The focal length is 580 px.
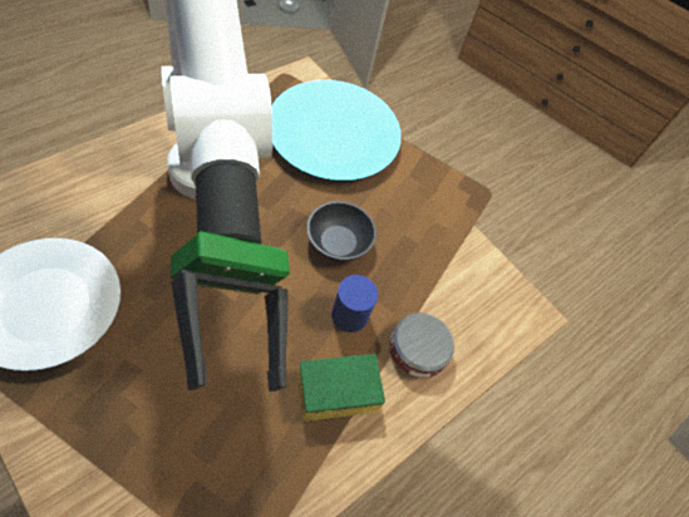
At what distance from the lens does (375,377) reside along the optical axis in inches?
29.14

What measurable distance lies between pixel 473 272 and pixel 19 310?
63.7 centimetres

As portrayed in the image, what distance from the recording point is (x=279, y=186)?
0.925 metres

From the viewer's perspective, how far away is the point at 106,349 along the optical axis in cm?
74.6

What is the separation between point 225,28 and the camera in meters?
0.552

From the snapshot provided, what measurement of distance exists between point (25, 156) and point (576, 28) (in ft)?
6.638

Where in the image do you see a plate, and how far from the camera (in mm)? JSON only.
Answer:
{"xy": [334, 129], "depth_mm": 1002}

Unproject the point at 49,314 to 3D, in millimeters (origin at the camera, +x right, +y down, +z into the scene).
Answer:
(-381, 72, 754)

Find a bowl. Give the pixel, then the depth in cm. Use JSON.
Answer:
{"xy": [341, 231], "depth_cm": 89.3}

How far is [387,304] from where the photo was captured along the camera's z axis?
84.4 cm

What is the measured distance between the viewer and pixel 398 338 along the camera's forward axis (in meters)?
0.779

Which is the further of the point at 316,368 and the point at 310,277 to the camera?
the point at 310,277

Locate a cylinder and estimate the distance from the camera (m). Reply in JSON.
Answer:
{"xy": [354, 303], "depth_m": 0.758}

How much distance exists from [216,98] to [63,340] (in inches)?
15.56

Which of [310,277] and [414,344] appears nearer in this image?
[414,344]

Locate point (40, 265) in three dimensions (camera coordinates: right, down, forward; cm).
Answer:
(-41.0, 0.9, 78.5)

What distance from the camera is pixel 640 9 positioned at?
6.264ft

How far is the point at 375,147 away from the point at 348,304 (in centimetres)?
34.6

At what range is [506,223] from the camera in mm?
2152
